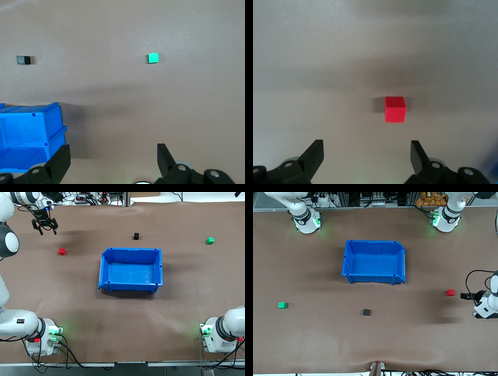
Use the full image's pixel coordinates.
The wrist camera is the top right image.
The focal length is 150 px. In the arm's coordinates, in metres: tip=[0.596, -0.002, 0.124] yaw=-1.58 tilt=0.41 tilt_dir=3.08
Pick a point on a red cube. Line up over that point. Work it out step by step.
Red cube: at (395, 109)
Where the gripper would land: (372, 93)
Gap right in the image ≈ 0.041 m
Gap up in the image ≈ -0.016 m
Image right, in the arm's axes = (cos(yaw), sin(yaw)) = (cos(-1.58), sin(-1.58)) = (-0.009, -1.000)
Image up, in the arm's axes = (-sin(yaw), cos(yaw)) = (1.000, -0.009)
Move = gap right × image right + gap up × image up = 0.041 × (-0.009, -1.000) + (-0.016) × (1.000, -0.009) = (-0.016, -0.041) m
Goal = tip + move = (0.596, -0.002) + (-0.016, -0.041) = (0.580, -0.043) m
Distance to move = √((-0.016)² + (-0.041)²) = 0.044 m
Lined up already (within 0.02 m)? 0.044 ≥ 0.02, so no
